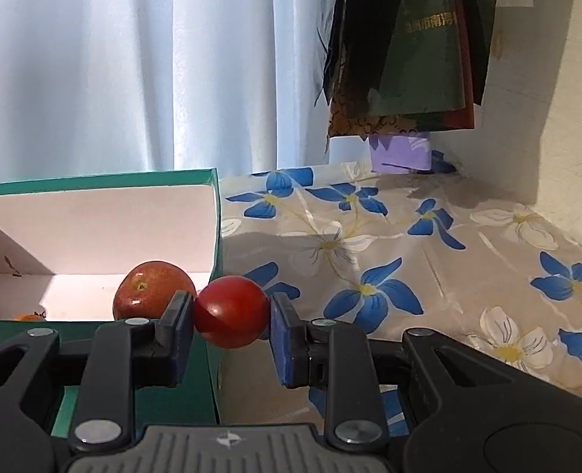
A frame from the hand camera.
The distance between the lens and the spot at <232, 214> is 52.1 cm.
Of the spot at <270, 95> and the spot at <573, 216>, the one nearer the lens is the spot at <573, 216>.
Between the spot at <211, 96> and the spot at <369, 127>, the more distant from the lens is the spot at <211, 96>.
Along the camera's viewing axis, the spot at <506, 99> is 52.0 cm out.
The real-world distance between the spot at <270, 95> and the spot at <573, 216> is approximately 43.4 cm.
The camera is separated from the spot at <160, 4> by 48.9 cm.
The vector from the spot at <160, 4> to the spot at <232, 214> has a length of 28.5 cm.
